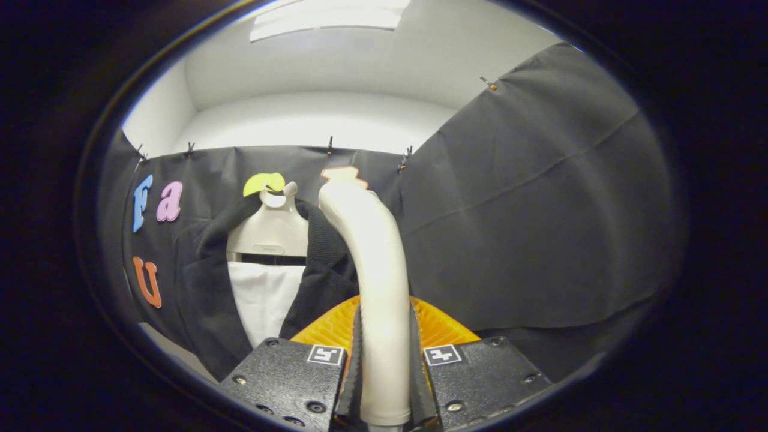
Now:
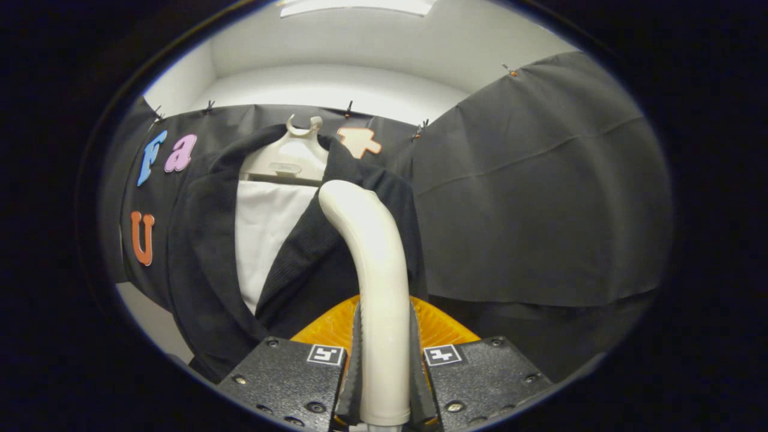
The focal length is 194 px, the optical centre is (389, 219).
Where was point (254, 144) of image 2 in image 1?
[233, 222]
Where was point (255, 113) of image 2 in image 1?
[237, 157]
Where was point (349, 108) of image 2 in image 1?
[330, 144]
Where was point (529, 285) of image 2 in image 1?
[528, 315]
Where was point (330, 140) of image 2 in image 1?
[307, 209]
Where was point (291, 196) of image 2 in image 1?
[280, 279]
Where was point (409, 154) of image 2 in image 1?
[397, 187]
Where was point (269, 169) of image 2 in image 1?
[253, 250]
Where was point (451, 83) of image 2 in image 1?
[433, 100]
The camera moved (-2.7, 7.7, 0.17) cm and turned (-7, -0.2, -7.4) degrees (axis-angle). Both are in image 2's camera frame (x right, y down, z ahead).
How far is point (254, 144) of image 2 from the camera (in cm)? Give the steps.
In image 1: (233, 222)
Lens distortion: too large to triangulate
Depth ≈ 21.7 cm
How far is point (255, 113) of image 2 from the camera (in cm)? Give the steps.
In image 1: (237, 157)
Lens distortion: too large to triangulate
Depth ≈ 59.1 cm
